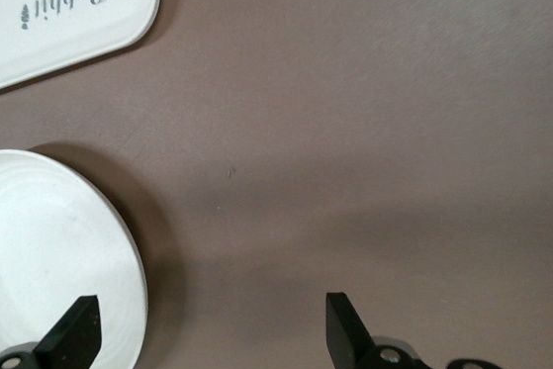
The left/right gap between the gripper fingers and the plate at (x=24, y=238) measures 15.7 centimeters to the left.
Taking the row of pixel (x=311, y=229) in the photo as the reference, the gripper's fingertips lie below it.
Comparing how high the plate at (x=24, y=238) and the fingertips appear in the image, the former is higher.
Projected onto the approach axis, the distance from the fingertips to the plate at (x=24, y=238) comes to 13.6 centimeters.
